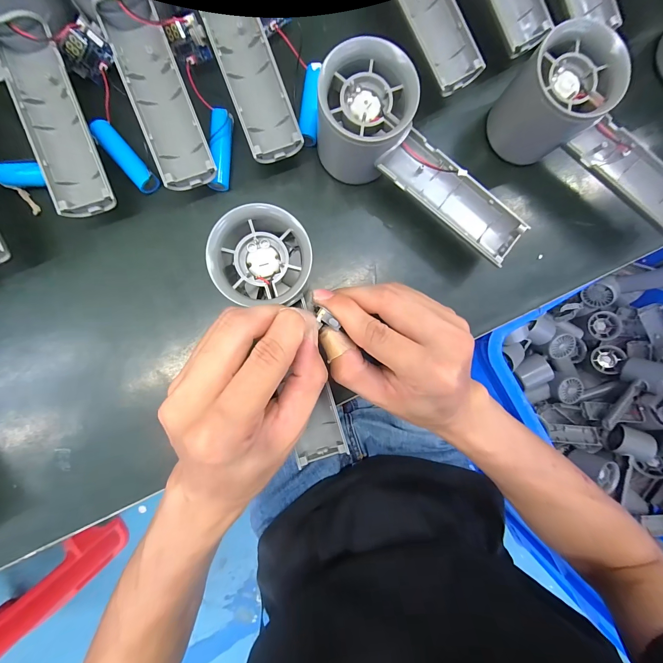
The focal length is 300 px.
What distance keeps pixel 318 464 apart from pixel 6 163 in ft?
1.279

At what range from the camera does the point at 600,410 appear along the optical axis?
0.574 metres

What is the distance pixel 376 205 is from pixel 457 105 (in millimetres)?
108

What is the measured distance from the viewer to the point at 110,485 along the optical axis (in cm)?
22.6

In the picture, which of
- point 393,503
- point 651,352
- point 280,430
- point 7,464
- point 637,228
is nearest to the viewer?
point 280,430

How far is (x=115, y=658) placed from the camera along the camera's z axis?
0.205 metres

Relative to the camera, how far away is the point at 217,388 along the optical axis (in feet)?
0.438

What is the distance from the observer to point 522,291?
236mm

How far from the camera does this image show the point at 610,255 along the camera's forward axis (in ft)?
0.785

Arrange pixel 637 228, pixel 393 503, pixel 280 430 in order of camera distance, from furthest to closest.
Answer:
pixel 393 503 > pixel 637 228 > pixel 280 430

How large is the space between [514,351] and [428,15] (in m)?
0.501

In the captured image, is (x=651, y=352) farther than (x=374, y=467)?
Yes

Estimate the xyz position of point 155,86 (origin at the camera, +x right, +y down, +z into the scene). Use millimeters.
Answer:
(-113, -158, 194)

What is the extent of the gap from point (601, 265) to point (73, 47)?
0.398 m

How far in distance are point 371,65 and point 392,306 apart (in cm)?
14.4

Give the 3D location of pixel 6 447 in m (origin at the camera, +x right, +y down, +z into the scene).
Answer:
(-0.227, 0.081, 0.210)

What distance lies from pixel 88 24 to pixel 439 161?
0.236 meters

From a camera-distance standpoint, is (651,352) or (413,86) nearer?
(413,86)

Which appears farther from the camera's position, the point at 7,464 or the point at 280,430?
the point at 7,464

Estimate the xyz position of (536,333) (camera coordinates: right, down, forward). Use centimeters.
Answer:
(38.5, 0.4, 56.6)

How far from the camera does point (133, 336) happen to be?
22.2 centimetres

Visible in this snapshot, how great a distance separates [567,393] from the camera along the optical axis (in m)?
0.575

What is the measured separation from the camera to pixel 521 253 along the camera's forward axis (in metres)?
0.235
